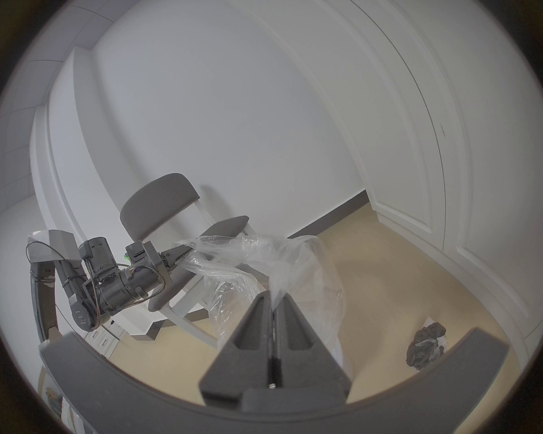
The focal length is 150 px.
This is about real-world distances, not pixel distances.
The straight-line distance between pixel [397, 159] and pixel [394, 175] is 7 cm.
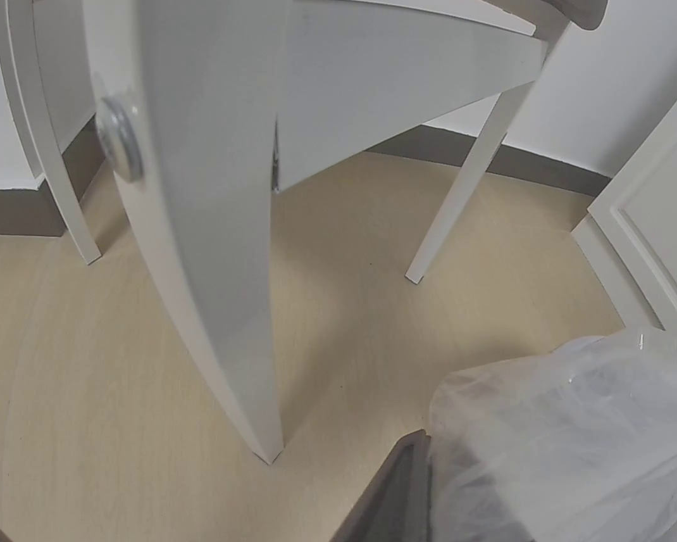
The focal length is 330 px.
The straight-line distance between pixel [613, 213] and pixel [291, 447] is 78 cm.
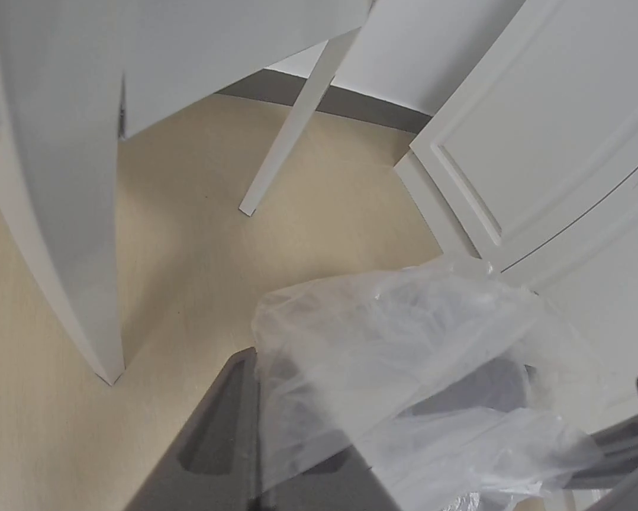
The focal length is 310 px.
The straight-line distance between pixel [389, 67] and pixel [416, 251] is 52 cm.
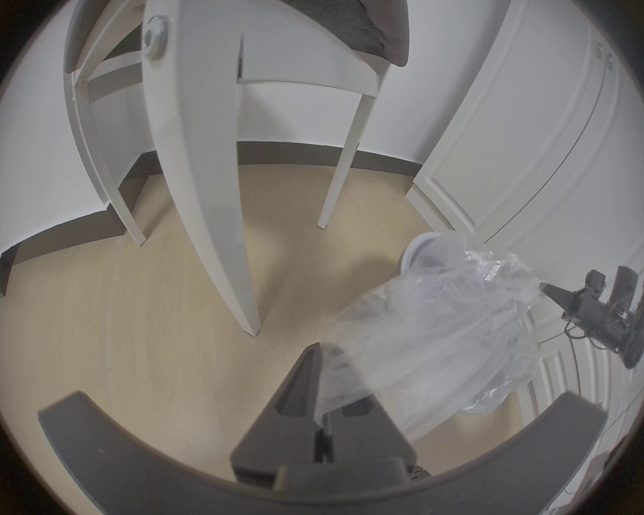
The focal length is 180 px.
The straight-line distance between pixel [438, 136] and pixel [193, 276] is 124 cm.
